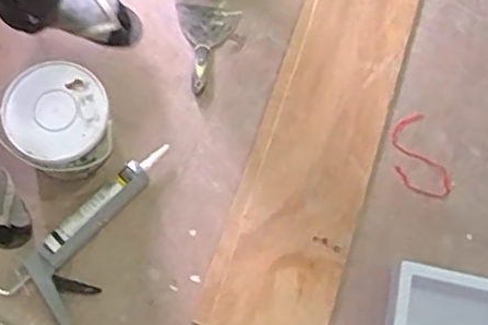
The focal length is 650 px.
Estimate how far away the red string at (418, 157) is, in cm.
135.9
